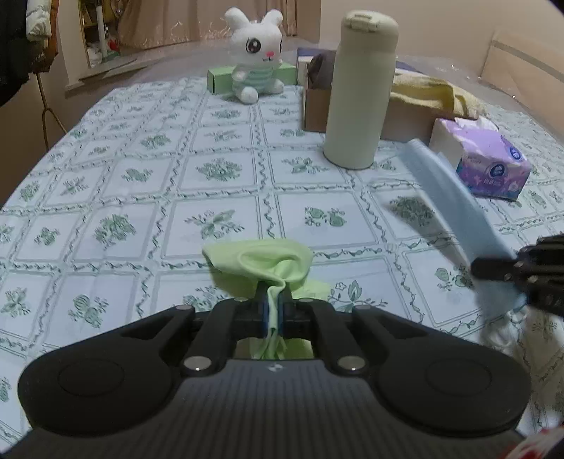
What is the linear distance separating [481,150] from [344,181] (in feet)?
0.601

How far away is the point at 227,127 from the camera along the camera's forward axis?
1.209 ft

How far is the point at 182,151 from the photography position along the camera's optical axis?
1.043ft

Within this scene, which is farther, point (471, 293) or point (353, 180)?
point (353, 180)

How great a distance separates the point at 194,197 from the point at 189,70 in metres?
0.624

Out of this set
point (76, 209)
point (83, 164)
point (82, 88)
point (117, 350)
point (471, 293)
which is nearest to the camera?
point (117, 350)

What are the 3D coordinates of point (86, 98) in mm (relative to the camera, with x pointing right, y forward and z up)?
(-1102, 1110, 730)

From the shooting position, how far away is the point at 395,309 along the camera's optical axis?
0.563ft

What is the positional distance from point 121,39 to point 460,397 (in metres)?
2.421

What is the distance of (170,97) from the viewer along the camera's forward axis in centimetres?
48.6

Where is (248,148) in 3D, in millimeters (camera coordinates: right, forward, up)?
(-34, 324, 96)

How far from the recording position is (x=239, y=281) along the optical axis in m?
0.186

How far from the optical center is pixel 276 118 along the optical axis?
0.393m

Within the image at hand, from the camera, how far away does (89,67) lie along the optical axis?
46.03 inches

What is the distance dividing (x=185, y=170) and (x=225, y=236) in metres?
0.116

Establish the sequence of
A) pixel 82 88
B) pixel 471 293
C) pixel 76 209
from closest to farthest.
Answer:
pixel 471 293
pixel 76 209
pixel 82 88

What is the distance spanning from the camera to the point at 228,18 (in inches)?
13.61

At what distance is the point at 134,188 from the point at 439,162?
309mm

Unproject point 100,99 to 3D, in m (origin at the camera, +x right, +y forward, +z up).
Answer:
(-0.999, 1.138, 0.713)

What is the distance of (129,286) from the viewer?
7.04 inches

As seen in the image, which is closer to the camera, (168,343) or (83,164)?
(168,343)

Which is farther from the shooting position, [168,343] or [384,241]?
[384,241]

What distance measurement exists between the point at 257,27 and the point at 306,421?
0.508 meters
